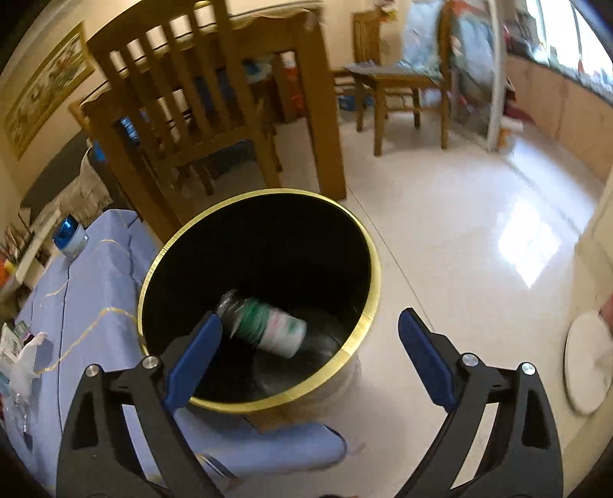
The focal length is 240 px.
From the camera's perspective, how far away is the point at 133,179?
64.1 cm

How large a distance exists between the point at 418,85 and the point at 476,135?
0.652 meters

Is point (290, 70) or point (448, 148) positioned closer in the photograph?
point (448, 148)

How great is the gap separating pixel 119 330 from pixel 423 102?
180.7cm

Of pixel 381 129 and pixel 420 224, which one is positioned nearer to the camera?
pixel 420 224

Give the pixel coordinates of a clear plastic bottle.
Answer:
(268,330)

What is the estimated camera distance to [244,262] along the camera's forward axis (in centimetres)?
31.0

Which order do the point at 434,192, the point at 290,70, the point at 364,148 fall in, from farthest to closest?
1. the point at 290,70
2. the point at 364,148
3. the point at 434,192

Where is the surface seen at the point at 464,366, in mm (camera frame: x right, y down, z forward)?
(53, 41, 60)

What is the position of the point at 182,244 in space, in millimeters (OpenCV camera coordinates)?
(-150, -3, 250)

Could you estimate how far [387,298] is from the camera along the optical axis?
627 mm

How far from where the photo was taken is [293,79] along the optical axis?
5.078 feet

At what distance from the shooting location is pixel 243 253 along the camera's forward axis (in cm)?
30.4

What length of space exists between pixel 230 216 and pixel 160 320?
14.8cm

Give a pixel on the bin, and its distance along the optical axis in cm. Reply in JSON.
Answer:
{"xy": [368, 307], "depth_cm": 15.5}

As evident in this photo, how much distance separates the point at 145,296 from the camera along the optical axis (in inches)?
7.66

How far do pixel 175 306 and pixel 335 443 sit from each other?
0.742 feet

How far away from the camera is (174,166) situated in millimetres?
630

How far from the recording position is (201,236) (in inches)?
10.46
